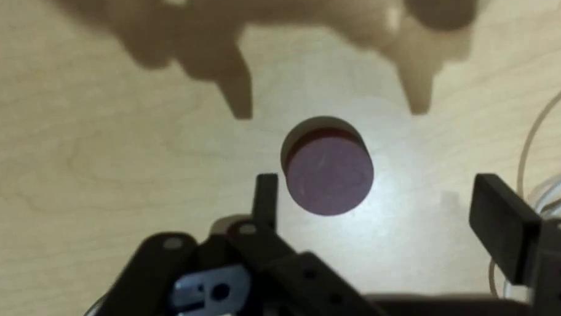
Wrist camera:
The spot at pixel [533, 101] nearer to the lens than the spot at pixel [184, 244]? True or false?
False.
From this vantage point, how far off is the spot at pixel [252, 173], in cm?
21.5
Please report the distance between the lens and the spot at pixel [206, 220]. In cm, please.
22.5
Along the viewing direction, how far away is the spot at pixel [423, 85], in cm?
20.0
How far would I have to move to get from the spot at pixel [533, 101] to the spot at pixel [286, 208] in a straight line, in cm?
12.5
